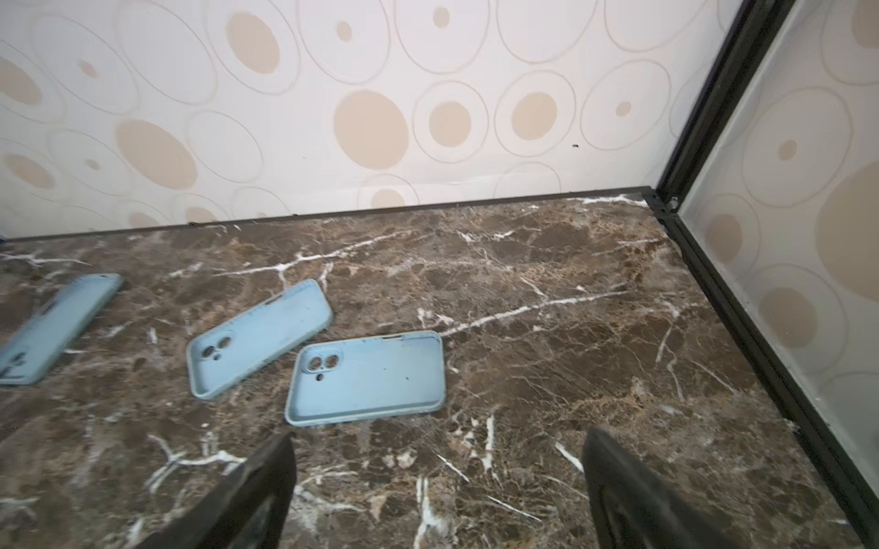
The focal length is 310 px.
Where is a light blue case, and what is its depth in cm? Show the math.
Pixel: (382, 378)
Edges: (290, 386), (444, 369)
Apparent size = √((444 - 290)² + (386 - 369)²) = 155 px
Physical size ≈ 15.3 cm
Distance = focal length × physical size / apparent size = 310 × 15.3 / 155 = 30.6 cm
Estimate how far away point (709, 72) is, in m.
0.356
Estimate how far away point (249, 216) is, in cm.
53.5
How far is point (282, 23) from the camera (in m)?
0.345
